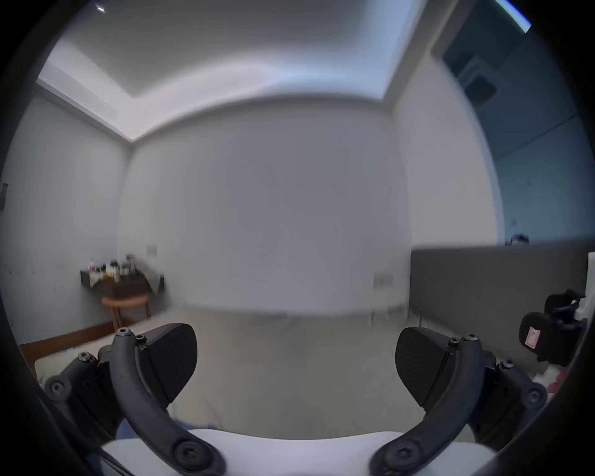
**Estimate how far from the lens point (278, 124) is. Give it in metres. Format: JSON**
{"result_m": 1.47}

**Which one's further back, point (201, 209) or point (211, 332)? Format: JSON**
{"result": "point (201, 209)"}

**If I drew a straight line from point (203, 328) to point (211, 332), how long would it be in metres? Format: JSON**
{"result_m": 0.10}

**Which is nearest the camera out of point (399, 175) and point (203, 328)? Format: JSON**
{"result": "point (203, 328)"}

